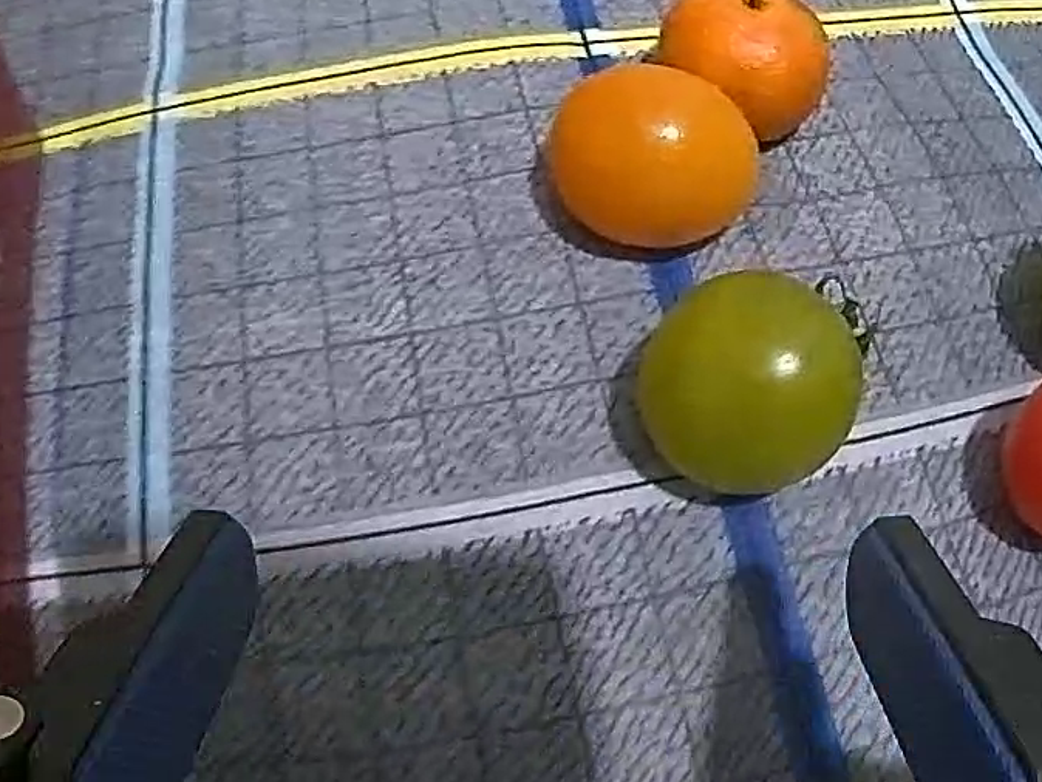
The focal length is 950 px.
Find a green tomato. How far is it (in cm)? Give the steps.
Position in the image: (753, 371)
Edges: (673, 465), (827, 299)
Span in the image = √((827 - 673)² + (465 - 299)²) = 226 px
Physical span ≈ 3.5 cm
Depth = focal length · physical span / span in the image = 950 · 3.5 / 226 = 14.7 cm
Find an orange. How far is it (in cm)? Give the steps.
Position in the image: (650, 155)
Edges: (550, 124), (754, 192)
Span in the image = √((754 - 550)² + (192 - 124)²) = 215 px
Physical span ≈ 4.0 cm
Depth = focal length · physical span / span in the image = 950 · 4.0 / 215 = 17.7 cm
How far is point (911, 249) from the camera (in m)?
0.19
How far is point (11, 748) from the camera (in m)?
0.07
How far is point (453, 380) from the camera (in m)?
0.17
